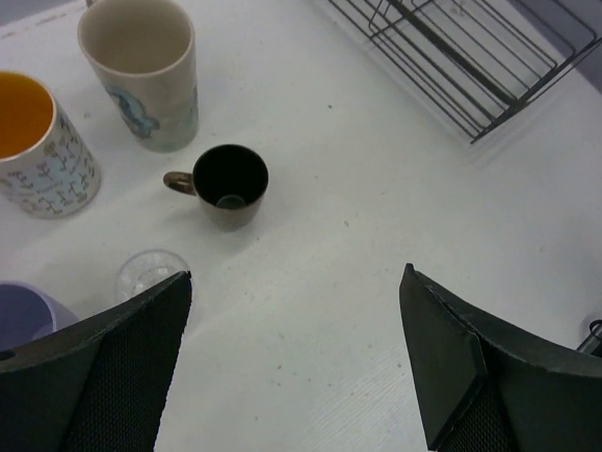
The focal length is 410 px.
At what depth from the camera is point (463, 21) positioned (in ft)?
1.959

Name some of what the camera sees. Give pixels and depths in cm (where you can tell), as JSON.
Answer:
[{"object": "clear glass", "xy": [150, 274]}, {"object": "cream mug", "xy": [138, 67]}, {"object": "white dotted mug", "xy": [20, 134], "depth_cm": 37.2}, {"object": "dark brown mug", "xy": [230, 183], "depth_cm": 42.5}]

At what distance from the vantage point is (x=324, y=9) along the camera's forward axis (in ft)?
1.864

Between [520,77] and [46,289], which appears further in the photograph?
[520,77]

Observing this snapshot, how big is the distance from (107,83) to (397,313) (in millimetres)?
352

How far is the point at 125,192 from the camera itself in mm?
438

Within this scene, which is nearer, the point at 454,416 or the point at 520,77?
the point at 454,416

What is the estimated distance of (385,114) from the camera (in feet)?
1.702

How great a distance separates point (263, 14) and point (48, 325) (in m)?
0.455

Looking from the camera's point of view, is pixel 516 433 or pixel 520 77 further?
pixel 520 77

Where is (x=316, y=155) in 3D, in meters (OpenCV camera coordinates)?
(0.019, -0.084, 0.485)

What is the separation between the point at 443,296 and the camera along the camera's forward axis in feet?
0.370

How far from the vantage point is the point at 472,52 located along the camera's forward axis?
577 mm

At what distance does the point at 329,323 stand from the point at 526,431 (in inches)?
14.38

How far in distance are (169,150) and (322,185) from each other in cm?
17.5

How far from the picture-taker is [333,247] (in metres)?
0.447

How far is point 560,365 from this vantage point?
2.58 inches

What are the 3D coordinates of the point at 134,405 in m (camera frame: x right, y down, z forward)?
(-0.043, 0.046, 0.105)
